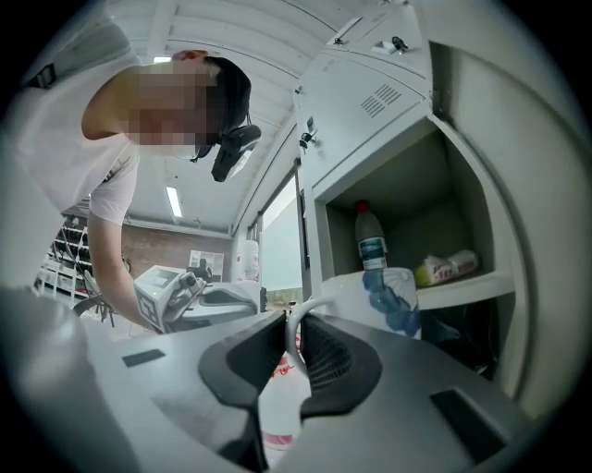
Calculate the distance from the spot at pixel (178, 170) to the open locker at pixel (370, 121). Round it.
3.2 metres

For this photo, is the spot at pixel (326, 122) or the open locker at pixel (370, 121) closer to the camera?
the open locker at pixel (370, 121)

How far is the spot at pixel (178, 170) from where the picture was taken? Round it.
2.1 metres

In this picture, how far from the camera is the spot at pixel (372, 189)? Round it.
0.3 metres

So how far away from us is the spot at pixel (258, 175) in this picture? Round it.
2.3 metres

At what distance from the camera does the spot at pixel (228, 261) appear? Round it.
4.0 metres

